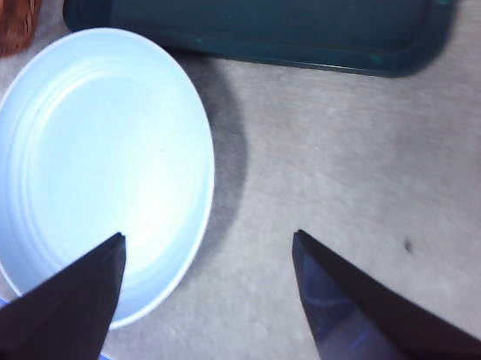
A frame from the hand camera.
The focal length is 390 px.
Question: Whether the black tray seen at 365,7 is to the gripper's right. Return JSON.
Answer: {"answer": true}

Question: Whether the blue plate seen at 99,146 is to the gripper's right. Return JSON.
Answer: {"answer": false}

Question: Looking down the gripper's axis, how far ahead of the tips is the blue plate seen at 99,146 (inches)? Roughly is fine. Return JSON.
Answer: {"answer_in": 7}

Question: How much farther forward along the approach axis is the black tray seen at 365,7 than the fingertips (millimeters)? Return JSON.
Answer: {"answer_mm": 128}

